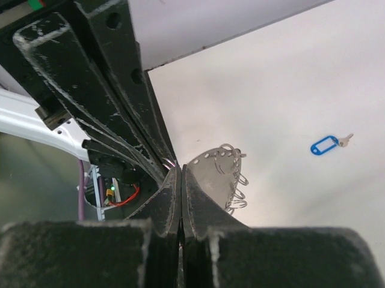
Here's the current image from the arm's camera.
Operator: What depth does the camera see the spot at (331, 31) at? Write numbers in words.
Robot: fifty-seven centimetres
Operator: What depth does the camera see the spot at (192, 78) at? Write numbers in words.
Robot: fifty-eight centimetres
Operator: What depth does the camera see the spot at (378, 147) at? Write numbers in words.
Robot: forty-three centimetres
